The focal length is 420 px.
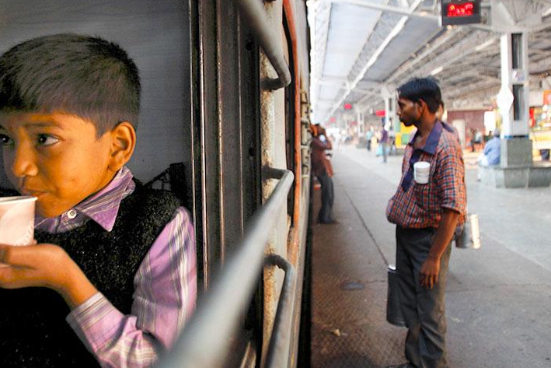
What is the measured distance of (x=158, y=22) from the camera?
1.52 meters

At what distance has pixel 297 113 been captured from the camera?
8.31 feet

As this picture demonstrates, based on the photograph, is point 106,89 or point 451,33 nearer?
point 106,89

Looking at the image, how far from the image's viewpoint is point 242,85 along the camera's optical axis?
1.45 m

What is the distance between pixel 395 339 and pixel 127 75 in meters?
2.97

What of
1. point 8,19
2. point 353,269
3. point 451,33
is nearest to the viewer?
point 8,19

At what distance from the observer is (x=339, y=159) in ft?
89.4

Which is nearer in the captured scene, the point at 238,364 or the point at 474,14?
the point at 238,364

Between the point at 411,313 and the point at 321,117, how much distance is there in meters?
54.4

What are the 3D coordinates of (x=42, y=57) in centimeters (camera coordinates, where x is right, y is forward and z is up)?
(-69, 115, 38)

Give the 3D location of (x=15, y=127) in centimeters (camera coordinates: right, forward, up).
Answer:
(-72, 108, 16)

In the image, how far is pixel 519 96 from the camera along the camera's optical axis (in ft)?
37.4

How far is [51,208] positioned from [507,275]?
4.73 meters

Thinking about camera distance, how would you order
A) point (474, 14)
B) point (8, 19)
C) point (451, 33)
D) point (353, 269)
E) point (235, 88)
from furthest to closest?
point (451, 33) > point (474, 14) > point (353, 269) > point (8, 19) > point (235, 88)

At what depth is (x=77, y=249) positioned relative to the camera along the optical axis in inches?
44.4

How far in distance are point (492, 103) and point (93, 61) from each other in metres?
38.5

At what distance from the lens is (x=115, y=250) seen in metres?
1.13

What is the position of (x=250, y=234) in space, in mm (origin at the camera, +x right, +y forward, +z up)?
(-42, 660, -77)

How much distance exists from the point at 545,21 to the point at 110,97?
46.3 ft

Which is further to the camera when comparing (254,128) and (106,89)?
(254,128)

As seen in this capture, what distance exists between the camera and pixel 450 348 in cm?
326

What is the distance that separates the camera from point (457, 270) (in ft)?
15.9

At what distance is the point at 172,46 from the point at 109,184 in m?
0.63
